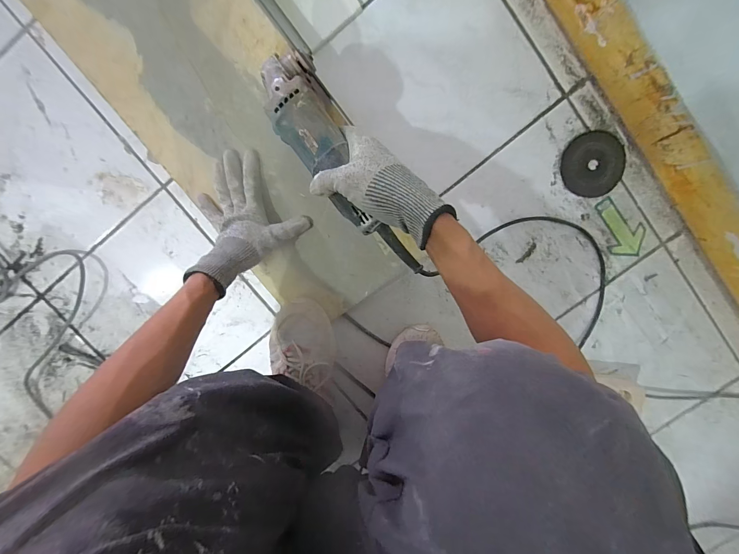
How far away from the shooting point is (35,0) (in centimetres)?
48.4

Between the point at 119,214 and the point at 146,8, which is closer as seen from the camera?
the point at 146,8

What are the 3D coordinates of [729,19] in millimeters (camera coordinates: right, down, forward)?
(367, -263, 327)

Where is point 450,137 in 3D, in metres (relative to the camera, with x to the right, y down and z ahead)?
(0.133, -0.228, 0.524)

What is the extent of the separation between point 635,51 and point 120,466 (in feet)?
2.203

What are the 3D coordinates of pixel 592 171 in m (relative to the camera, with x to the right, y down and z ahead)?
(0.367, -0.174, 0.529)

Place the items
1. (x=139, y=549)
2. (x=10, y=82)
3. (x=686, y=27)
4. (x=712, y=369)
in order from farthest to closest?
(x=712, y=369)
(x=10, y=82)
(x=686, y=27)
(x=139, y=549)

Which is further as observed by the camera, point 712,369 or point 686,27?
point 712,369

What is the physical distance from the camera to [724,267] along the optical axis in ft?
1.753

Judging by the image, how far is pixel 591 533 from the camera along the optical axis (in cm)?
10.2

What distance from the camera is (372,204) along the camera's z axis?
1.106ft

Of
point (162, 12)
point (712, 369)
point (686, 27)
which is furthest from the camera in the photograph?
point (712, 369)

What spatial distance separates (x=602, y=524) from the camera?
10.4 centimetres

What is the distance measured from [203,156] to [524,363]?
53.1 cm

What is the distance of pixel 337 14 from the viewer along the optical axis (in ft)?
1.602

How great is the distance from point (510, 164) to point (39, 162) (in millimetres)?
774

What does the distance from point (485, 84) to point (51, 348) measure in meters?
0.867

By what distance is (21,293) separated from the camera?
0.567 metres

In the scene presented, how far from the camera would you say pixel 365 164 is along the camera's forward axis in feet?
1.122

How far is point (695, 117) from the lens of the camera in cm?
41.4

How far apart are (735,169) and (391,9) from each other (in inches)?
20.50

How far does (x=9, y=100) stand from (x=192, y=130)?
0.311 meters
